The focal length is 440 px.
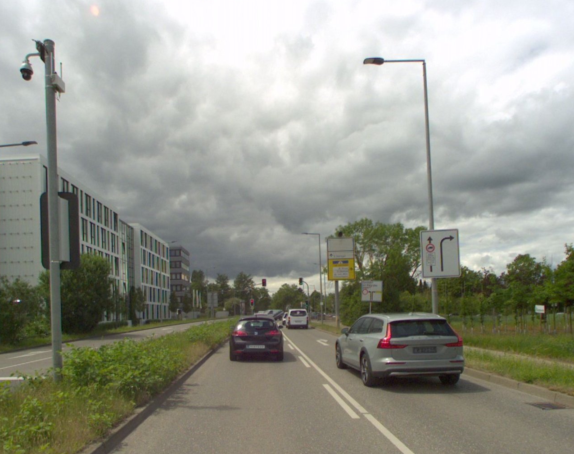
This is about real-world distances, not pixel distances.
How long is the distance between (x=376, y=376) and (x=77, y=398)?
539cm

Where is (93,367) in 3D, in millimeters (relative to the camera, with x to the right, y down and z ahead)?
(-3098, 2188, 6476)

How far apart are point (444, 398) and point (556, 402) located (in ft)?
5.35

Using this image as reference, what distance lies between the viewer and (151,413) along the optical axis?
241 inches

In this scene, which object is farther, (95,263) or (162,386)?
(95,263)

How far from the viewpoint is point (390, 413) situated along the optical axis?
6.26 m

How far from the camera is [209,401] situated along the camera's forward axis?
7.04m

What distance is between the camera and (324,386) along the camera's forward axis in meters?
8.41

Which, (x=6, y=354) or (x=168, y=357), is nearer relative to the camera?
(x=168, y=357)

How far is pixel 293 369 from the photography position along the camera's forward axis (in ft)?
37.0

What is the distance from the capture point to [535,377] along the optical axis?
316 inches

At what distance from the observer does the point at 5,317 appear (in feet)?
64.6

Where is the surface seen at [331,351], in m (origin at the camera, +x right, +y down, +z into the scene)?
(1.61, 4.58, 15.87)

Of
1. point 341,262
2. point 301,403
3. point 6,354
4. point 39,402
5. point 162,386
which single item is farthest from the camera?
point 341,262

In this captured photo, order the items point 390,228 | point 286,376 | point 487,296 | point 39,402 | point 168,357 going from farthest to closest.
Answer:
point 390,228, point 487,296, point 286,376, point 168,357, point 39,402

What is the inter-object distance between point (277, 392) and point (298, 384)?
2.98 ft

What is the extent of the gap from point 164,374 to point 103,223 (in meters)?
62.0

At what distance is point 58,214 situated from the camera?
7582 mm

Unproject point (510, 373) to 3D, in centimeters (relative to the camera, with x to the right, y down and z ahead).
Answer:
(450, 294, 888)

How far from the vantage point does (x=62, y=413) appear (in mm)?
4639

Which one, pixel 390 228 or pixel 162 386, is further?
pixel 390 228

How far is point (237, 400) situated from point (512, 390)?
503 cm

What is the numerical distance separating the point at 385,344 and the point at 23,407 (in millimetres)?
5978
